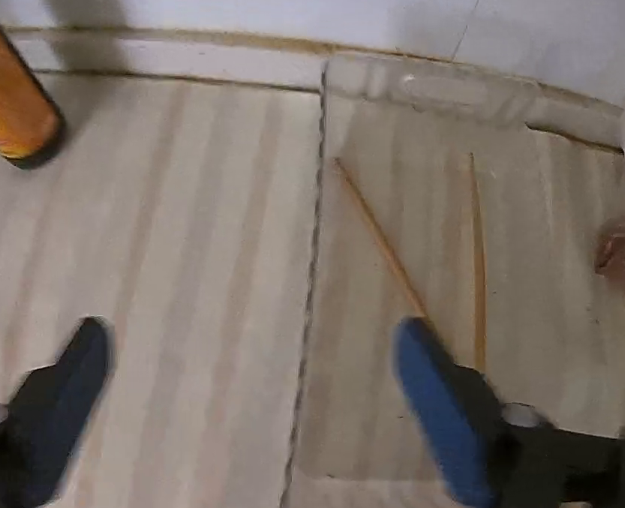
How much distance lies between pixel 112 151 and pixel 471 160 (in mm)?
287

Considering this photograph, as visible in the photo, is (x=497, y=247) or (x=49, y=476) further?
(x=497, y=247)

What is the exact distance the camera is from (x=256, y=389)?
29.4 cm

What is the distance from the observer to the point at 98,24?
30.9 centimetres

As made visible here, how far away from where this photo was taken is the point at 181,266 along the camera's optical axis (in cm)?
31.3

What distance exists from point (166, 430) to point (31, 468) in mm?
238

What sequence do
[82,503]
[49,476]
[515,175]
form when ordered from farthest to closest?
[515,175] → [82,503] → [49,476]

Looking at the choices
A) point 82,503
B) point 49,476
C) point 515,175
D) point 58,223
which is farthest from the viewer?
point 515,175

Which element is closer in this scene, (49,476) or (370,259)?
(49,476)

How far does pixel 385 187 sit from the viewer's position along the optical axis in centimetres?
33.7

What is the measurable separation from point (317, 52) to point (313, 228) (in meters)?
0.13

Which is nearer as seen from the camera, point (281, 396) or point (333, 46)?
point (281, 396)

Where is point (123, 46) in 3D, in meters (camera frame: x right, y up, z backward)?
(-0.151, 0.167, -0.321)

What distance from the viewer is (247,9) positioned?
29.0 centimetres

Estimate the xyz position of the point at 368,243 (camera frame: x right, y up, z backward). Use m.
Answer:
(0.040, 0.007, -0.325)

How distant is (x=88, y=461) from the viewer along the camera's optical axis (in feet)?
0.88

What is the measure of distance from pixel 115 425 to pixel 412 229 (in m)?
0.25

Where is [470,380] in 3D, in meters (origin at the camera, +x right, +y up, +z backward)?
(0.034, -0.027, -0.092)

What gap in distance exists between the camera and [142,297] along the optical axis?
0.30 m

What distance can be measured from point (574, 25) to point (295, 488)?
365mm

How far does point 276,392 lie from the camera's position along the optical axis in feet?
0.97

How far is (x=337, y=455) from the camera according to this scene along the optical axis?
0.29 metres

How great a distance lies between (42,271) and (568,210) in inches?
16.59
